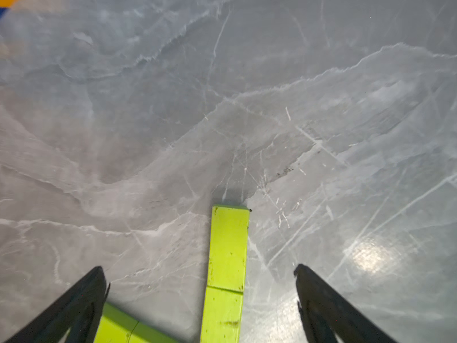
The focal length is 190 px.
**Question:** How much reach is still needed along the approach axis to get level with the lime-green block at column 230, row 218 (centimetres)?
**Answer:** I'd say 6.2 cm.

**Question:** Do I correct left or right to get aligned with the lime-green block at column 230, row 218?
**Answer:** Right!

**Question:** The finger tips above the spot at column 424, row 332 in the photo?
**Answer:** Yes.

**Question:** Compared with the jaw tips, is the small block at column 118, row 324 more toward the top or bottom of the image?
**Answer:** The small block at column 118, row 324 is closer to the bottom edge than the jaw tips.

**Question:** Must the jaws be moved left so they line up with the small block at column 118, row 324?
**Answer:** Yes

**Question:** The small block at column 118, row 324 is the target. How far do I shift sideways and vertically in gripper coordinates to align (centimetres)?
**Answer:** It's 7.4 cm left and 10.3 cm down.

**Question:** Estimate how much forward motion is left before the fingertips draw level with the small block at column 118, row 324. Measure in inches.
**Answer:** About 1.2 in, forward only.

